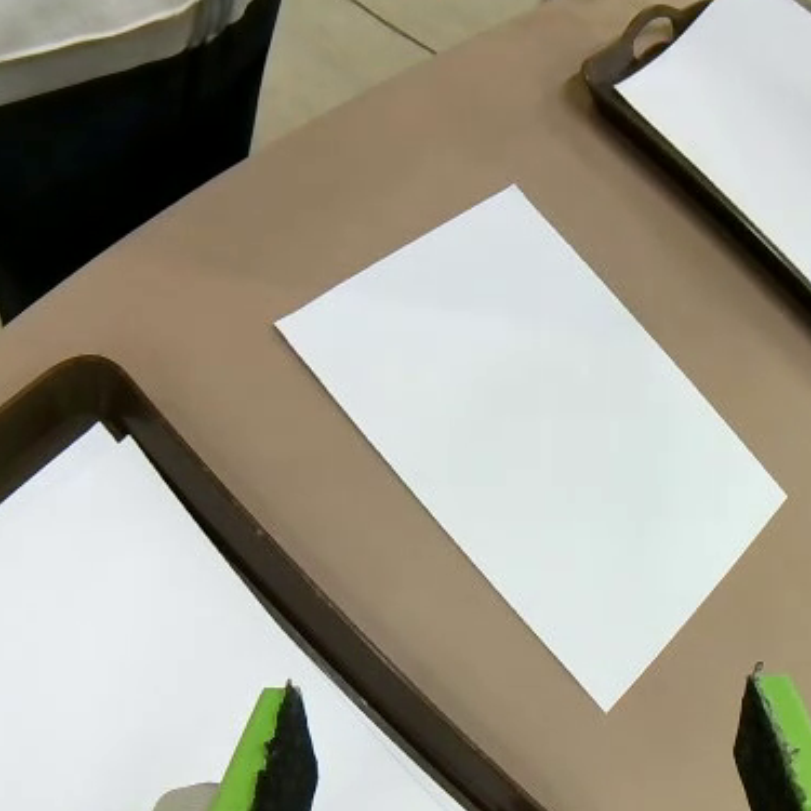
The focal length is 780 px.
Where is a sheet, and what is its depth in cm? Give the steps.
Position in the image: (485, 360)
Endpoints: (394, 256), (697, 606)
Size in the image = √((697 - 394)² + (606 - 256)²) = 463 px
Real size ≈ 29.3 cm
Distance = focal length · real size / size in the image = 780 · 29.3 / 463 = 49.4 cm
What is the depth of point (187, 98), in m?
0.529
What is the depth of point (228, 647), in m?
0.366
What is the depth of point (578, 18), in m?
0.645
